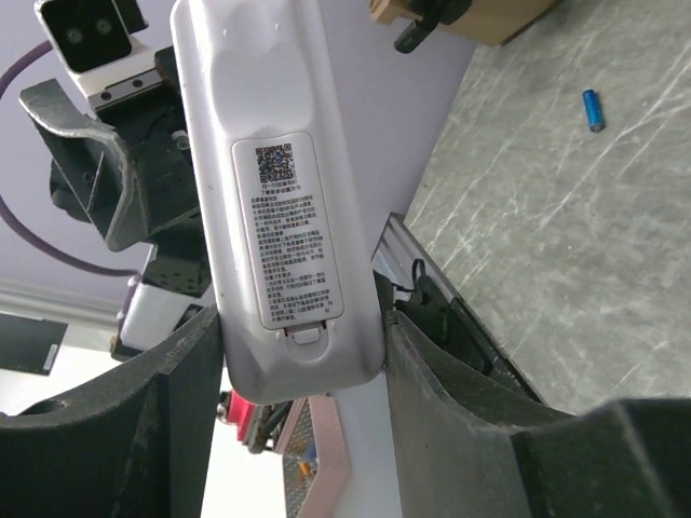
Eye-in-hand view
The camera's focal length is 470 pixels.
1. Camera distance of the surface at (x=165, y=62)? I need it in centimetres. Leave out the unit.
27.5
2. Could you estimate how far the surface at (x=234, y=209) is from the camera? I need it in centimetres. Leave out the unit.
13.5
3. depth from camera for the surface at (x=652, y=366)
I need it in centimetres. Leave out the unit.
32.3
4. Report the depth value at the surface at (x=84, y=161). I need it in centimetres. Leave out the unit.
23.6
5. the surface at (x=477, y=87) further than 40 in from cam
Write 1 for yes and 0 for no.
0
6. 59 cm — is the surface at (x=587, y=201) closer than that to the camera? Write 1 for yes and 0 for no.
1
